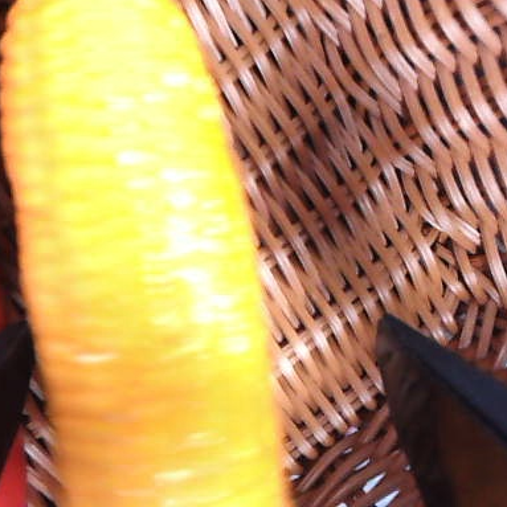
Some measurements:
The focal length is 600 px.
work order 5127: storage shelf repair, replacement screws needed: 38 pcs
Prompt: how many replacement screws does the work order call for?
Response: it calls for 38 replacement screws.

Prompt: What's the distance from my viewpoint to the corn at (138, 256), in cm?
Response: approximately 10.2 centimetres

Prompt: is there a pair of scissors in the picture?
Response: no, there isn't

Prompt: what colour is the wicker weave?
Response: the wicker is brown.

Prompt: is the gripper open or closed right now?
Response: it's open

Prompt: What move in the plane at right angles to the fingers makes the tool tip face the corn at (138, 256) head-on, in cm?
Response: left: 1.3 centimetres, up: 2.4 centimetres

